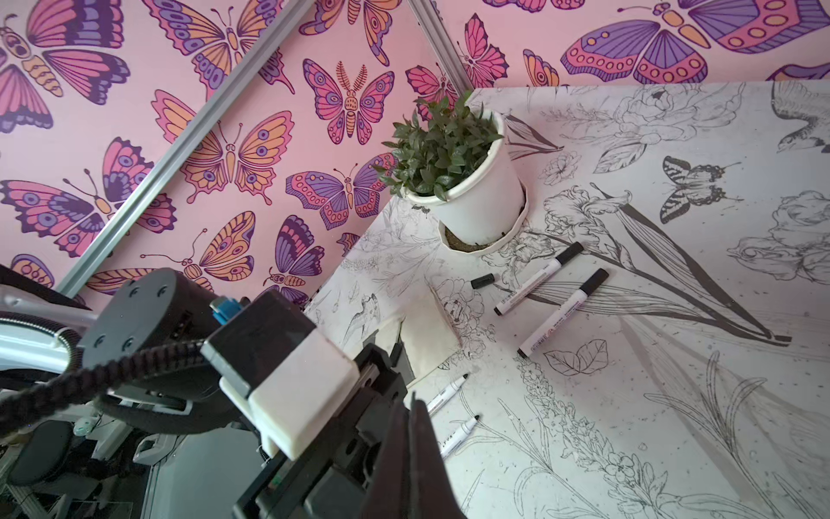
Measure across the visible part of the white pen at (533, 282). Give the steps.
Real size ≈ 13.8 cm
Endpoints: (496, 313), (580, 244)
Size in the image = √((580 − 496)² + (313 − 244)²) = 109 px
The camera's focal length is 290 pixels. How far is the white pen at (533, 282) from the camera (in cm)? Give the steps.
Distance = focal length × real size / size in the image = 290 × 13.8 / 109 = 36.7 cm
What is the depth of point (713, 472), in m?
0.235
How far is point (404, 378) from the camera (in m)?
0.449
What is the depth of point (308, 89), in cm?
63.8
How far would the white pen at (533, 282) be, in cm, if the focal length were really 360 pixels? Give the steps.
Distance = focal length × real size / size in the image = 360 × 13.8 / 109 = 45.6 cm
